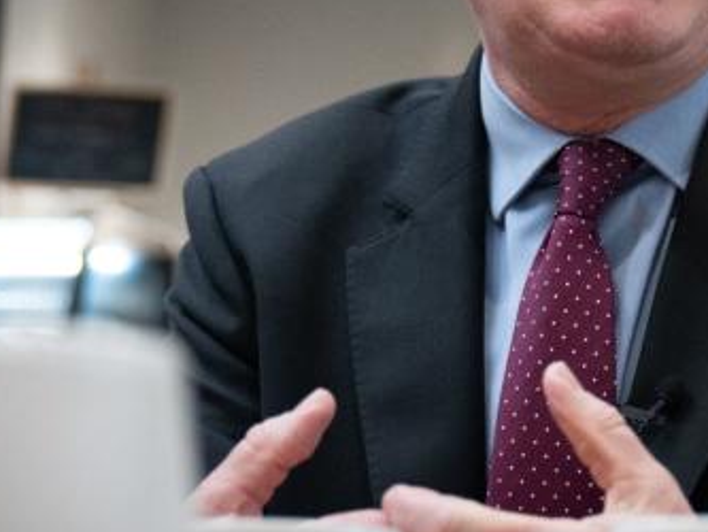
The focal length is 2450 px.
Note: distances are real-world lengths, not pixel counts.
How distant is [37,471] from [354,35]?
8.00 m

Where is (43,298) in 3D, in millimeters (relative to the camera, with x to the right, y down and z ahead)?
(-587, 62, 4766)

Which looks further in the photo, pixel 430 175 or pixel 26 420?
pixel 430 175

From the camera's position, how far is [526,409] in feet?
4.91

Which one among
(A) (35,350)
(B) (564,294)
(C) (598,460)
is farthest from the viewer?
(B) (564,294)

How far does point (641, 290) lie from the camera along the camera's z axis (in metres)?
1.66

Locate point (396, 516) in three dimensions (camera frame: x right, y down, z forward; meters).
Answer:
(0.02, 0.10, 0.97)

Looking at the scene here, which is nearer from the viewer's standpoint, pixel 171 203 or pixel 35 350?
pixel 35 350

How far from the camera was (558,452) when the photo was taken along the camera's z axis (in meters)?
1.49

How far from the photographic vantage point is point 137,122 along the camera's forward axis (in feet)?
16.9

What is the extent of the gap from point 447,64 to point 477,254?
6.71 metres

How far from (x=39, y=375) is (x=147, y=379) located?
31 mm

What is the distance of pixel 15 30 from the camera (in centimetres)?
784

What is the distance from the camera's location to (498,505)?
150 cm

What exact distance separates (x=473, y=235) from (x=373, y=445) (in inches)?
7.1

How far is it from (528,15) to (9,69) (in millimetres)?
6124

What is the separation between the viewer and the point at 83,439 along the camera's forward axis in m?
0.55

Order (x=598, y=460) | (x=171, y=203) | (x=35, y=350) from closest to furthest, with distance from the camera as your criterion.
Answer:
1. (x=35, y=350)
2. (x=598, y=460)
3. (x=171, y=203)

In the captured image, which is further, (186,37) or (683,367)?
(186,37)

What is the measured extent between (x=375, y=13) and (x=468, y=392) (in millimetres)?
6914

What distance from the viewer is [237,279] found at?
5.93 ft

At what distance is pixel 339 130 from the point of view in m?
1.88

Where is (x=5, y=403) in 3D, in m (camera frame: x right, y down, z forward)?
(-0.07, 0.03, 0.54)
